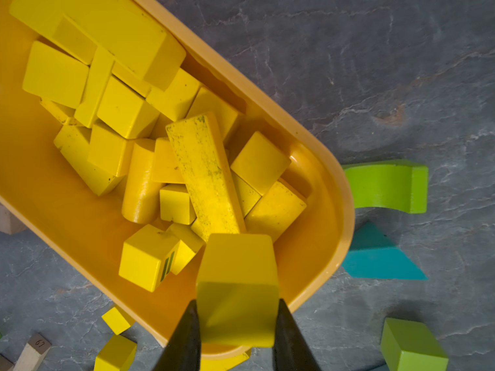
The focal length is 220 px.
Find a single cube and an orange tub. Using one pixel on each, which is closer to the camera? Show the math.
Single cube: pixel (237, 267), depth ~ 8.7 cm
Orange tub: pixel (3, 152), depth ~ 16.2 cm
Compare the depths: 8.7 < 16.2
Closer to the camera: single cube
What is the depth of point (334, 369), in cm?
21.1
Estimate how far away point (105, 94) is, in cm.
15.5
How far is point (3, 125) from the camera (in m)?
0.160
